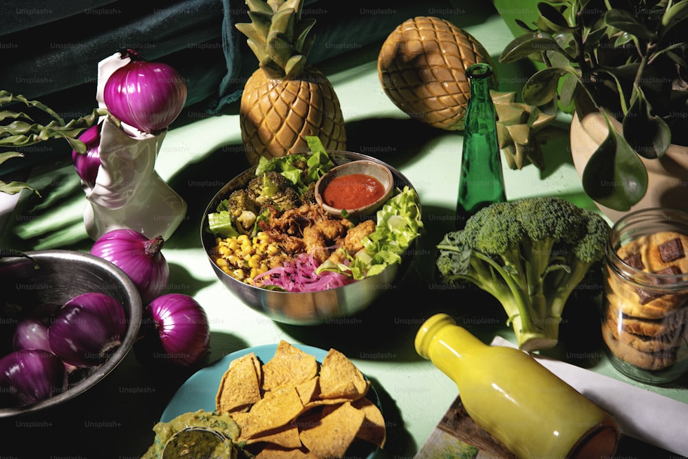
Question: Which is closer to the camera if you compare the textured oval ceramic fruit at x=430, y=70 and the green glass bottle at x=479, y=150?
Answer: the green glass bottle

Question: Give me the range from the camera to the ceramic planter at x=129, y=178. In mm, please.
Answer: 1112 mm

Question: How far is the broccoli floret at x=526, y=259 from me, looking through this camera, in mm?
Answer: 989 mm

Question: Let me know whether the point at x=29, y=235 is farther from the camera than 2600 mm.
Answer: nope

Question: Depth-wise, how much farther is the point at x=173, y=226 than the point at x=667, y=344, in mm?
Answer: 264 mm

